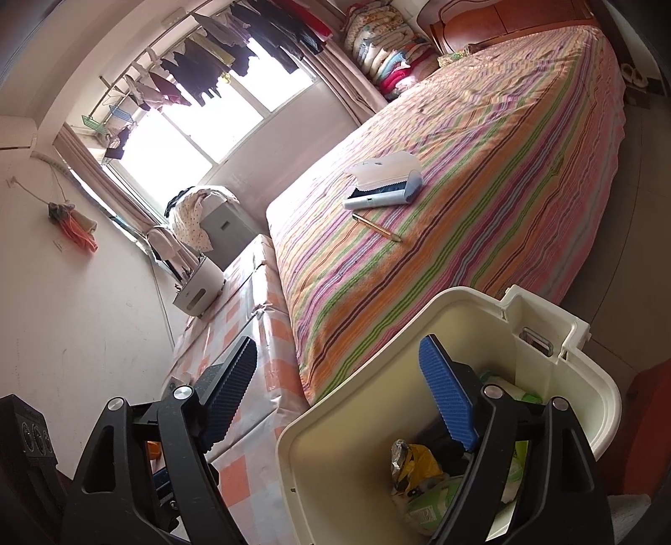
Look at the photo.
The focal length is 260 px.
Query: does the spot at (234,448) exceed 4.8 inches in distance from the camera
Result: Yes.
Query: distance camera the spot at (391,417)
A rough figure will do.
Result: Approx. 8 inches.
Query: At what distance from the camera does the spot at (148,98) appear? A rough figure will do.
Result: Approx. 52 inches.
